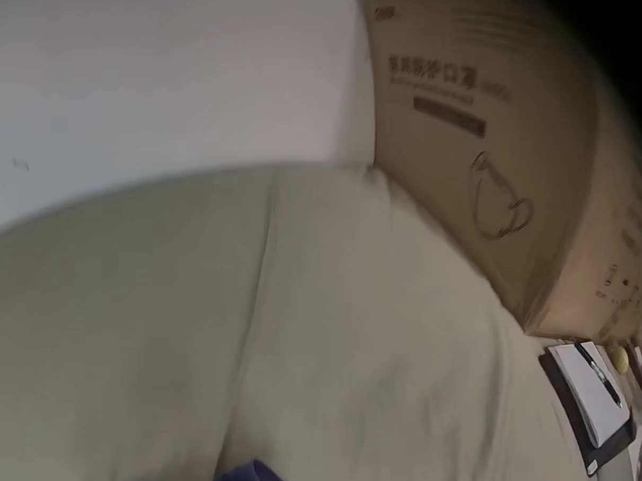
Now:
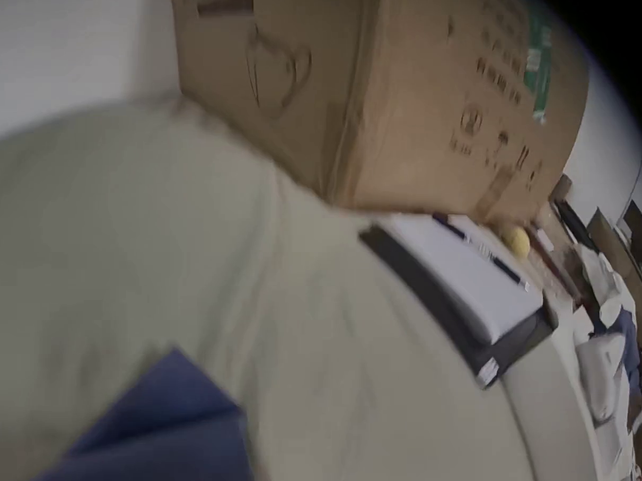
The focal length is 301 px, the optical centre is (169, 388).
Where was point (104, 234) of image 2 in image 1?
[417, 325]
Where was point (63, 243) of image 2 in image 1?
[390, 321]
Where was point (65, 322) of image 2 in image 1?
[418, 390]
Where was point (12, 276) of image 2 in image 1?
[360, 337]
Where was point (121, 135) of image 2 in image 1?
[370, 215]
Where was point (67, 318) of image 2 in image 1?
[418, 388]
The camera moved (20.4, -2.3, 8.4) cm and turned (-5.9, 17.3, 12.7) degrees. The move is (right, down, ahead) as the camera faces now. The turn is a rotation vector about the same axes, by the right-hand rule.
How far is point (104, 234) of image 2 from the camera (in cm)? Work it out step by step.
In image 1: (417, 325)
Lens distortion: too large to triangulate
Depth: about 21.0 cm
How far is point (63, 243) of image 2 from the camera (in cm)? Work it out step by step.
In image 1: (390, 321)
Lens distortion: too large to triangulate
Depth: about 21.0 cm
